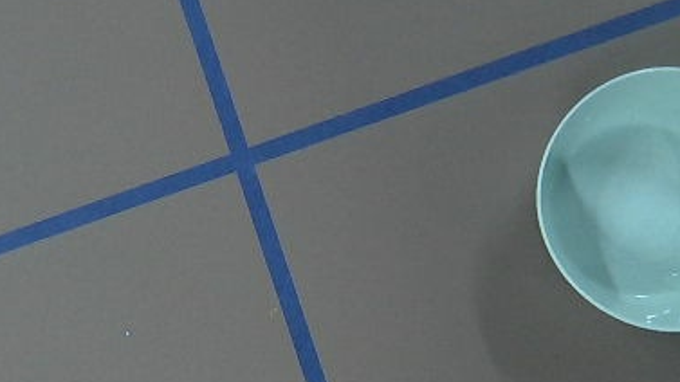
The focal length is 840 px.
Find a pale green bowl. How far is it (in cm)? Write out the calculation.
Location: (673, 181)
Opposite edges: (673, 67), (673, 330)
Size in pixels = 330 - 67 = 263 px
Actual size: about 12.5 cm
Distance = focal length * actual size / size in pixels = 840 * 12.5 / 263 = 39.9 cm
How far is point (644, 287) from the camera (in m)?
0.425
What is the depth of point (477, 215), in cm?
43.6
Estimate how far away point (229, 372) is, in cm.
44.0
